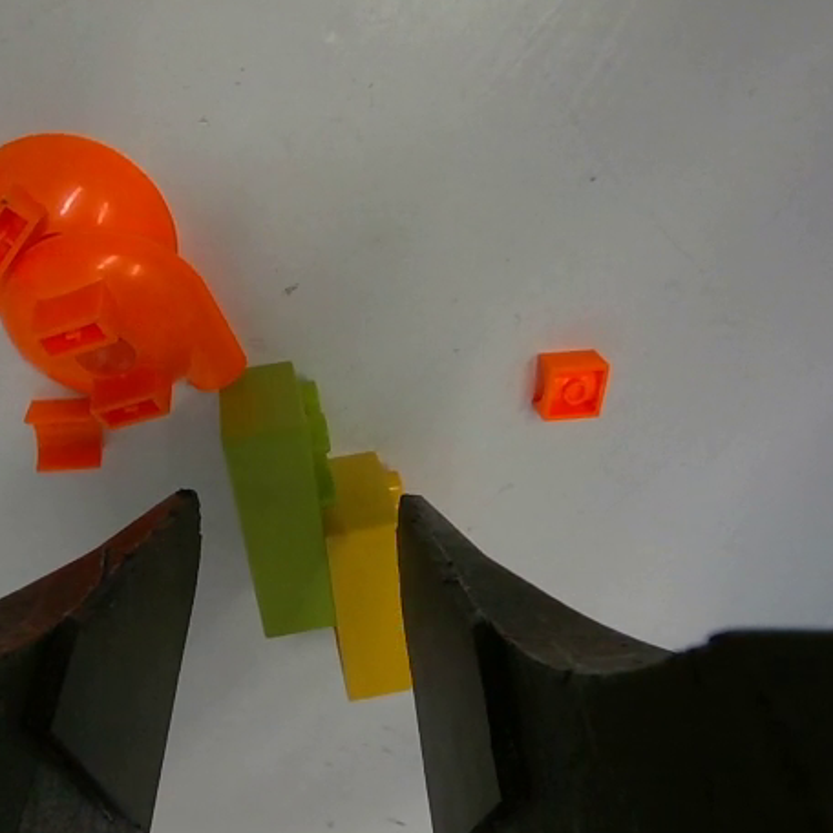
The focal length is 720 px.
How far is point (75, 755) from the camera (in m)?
0.078
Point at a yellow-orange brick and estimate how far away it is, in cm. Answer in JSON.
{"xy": [366, 589], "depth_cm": 18.2}
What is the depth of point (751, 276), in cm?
18.5
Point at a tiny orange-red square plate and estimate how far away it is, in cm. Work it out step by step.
Position in the image: (572, 384)
Edge pixels: (534, 385), (607, 385)
Size in the image = 607 − 534 = 73 px
Actual size ≈ 1.9 cm
Distance from the camera = focal length × actual size ÷ size in the image = 720 × 1.9 ÷ 73 = 18.7 cm
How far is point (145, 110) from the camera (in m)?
0.147
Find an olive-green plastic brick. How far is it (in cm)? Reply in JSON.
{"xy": [280, 505], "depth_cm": 16.5}
